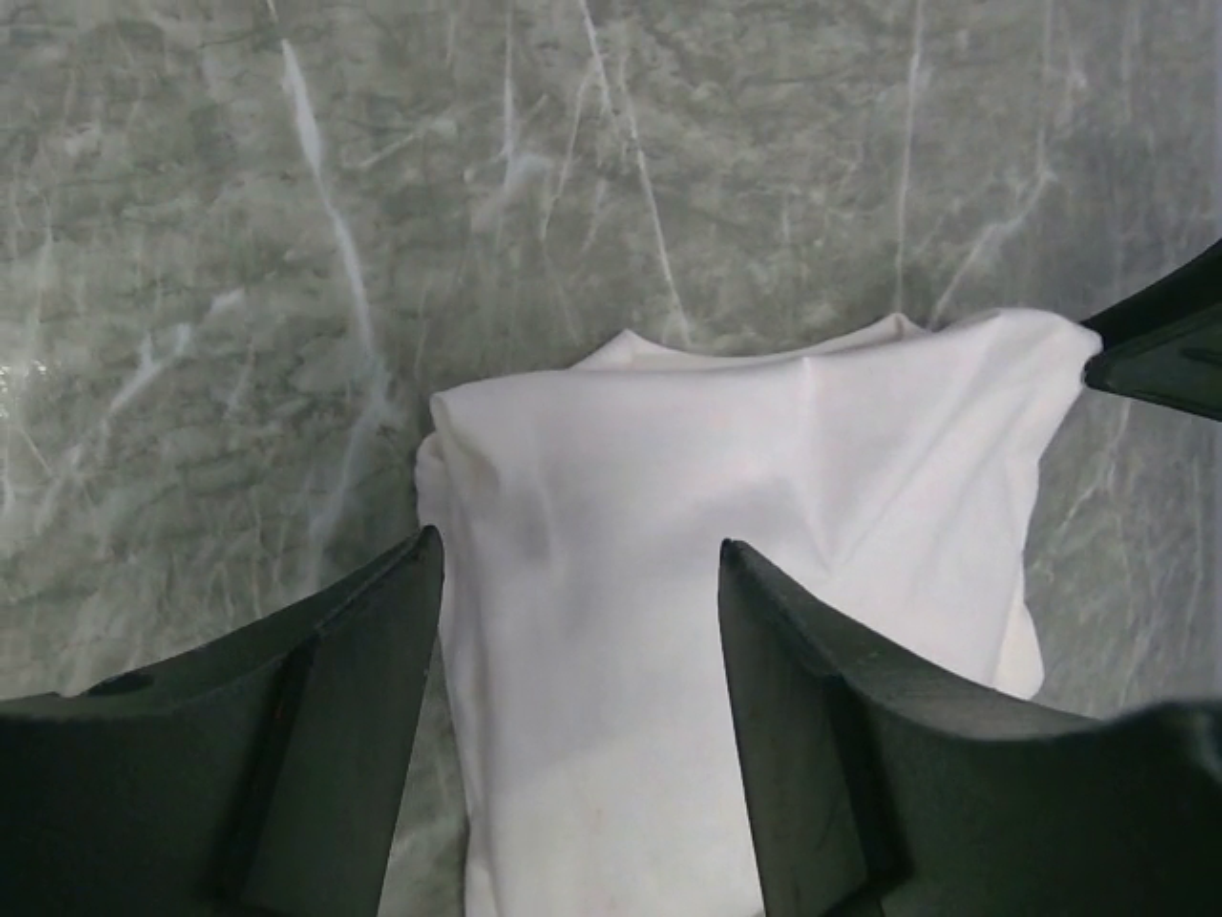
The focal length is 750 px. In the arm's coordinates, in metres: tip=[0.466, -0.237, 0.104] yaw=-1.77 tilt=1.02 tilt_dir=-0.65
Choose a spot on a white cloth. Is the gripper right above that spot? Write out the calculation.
White cloth: at (871, 457)
Where the gripper would land: (423, 520)
Gap right in the image ≈ 0.166 m
Gap up in the image ≈ 0.021 m
Image right, in the arm's axes = (cos(yaw), sin(yaw)) = (cos(-1.77), sin(-1.77)) = (-0.198, -0.980)
Image up, in the arm's axes = (-sin(yaw), cos(yaw)) = (0.980, -0.198)
Move = gap right × image right + gap up × image up = 0.166 × (-0.198, -0.980) + 0.021 × (0.980, -0.198) = (-0.012, -0.167) m
Target = tip + move = (0.466, -0.237) + (-0.012, -0.167) = (0.454, -0.404) m
Length of the move = √((-0.012)² + (-0.167)²) = 0.167 m
Lined up (within 0.02 m)? 0.167 ≥ 0.02, so no
